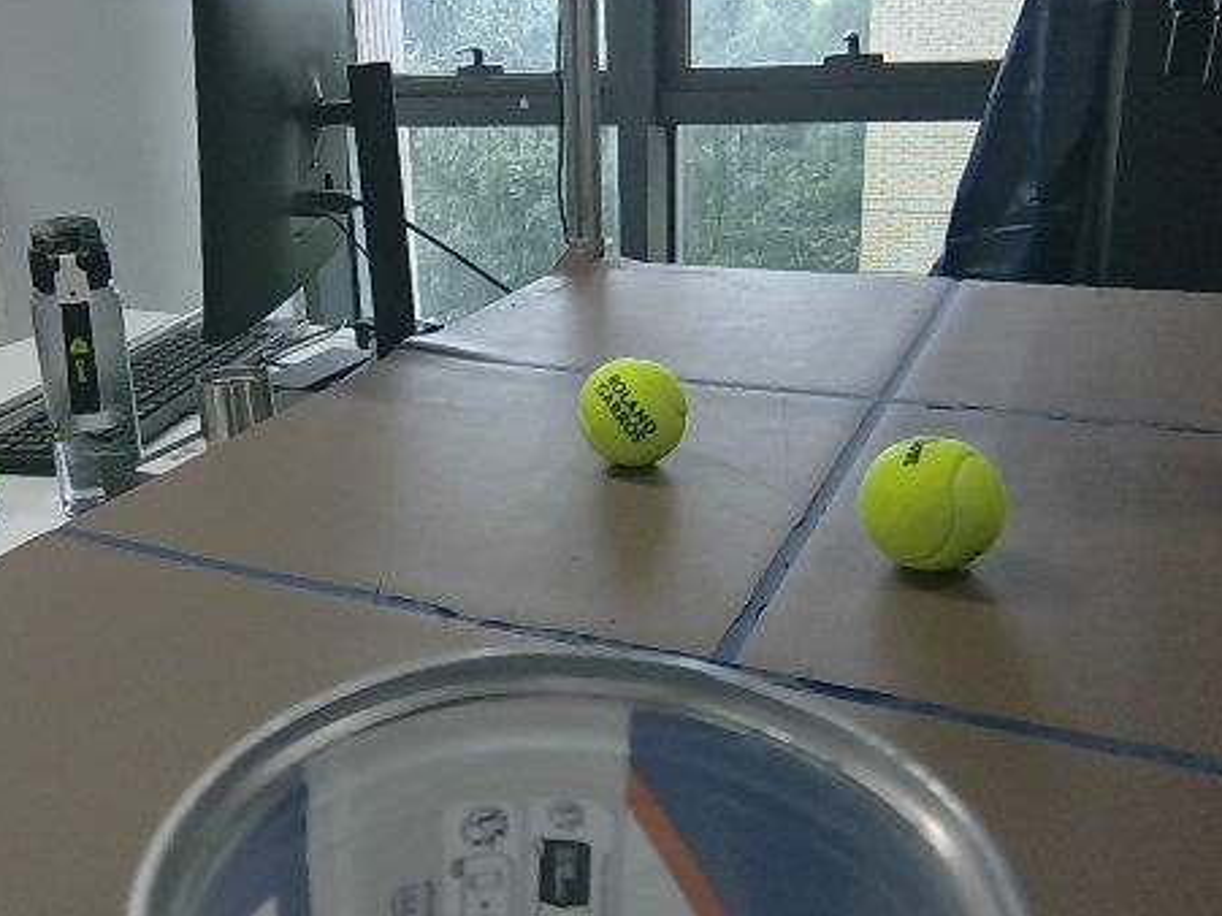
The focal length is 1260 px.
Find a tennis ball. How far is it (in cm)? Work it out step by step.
Pixel: (930, 491)
Endpoints: (860, 504), (1006, 504)
Apparent size = 1006 - 860 = 146 px
Actual size ~ 6.8 cm
Depth = focal length * actual size / apparent size = 1260 * 6.8 / 146 = 58.7 cm
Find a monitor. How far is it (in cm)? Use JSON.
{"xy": [285, 93], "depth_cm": 110.9}
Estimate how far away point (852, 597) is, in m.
0.611
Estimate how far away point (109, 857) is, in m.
0.449
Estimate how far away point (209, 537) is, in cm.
72.0
